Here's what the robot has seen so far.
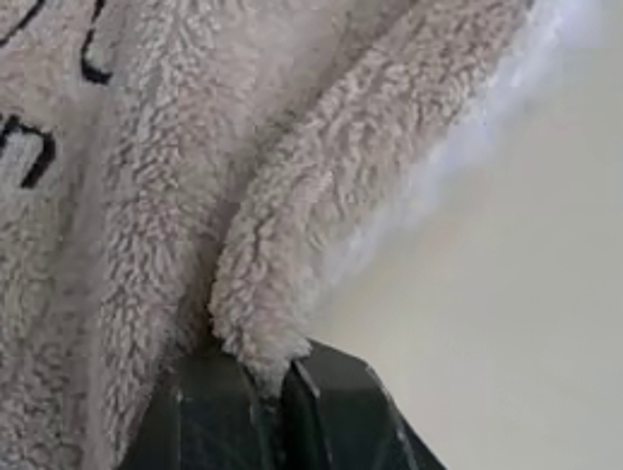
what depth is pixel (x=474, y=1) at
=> Around 10.6 centimetres
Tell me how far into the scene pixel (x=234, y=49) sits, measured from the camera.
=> Around 10.3 centimetres
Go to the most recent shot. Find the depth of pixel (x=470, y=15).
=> Around 10.5 centimetres
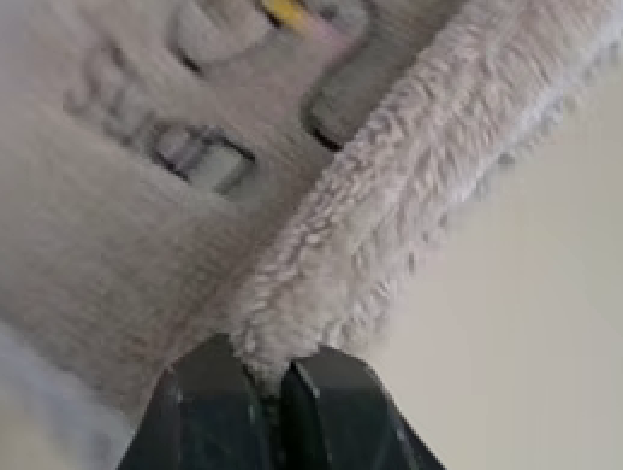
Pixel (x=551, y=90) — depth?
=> Around 10.1 centimetres
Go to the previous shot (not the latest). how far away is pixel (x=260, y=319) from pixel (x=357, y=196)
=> Around 1.7 centimetres
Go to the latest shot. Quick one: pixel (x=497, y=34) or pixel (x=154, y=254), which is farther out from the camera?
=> Pixel (x=154, y=254)
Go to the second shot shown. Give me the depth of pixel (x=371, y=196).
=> Around 9.5 centimetres
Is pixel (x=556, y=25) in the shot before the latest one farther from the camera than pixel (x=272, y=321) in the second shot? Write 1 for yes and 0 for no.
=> 1
